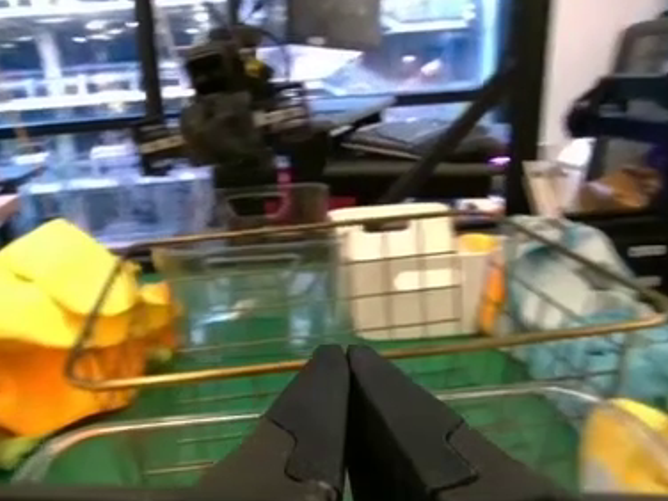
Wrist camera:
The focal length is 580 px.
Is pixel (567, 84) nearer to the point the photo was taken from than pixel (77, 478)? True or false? False
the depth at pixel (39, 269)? 45.8 centimeters from the camera.
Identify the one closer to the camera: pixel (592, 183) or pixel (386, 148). Pixel (386, 148) is nearer the lens.
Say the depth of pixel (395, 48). Approximately 353.3 centimeters.
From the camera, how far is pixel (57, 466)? I'd say 35.7 centimeters.
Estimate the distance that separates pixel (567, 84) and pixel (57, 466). It's about 338.4 centimeters.
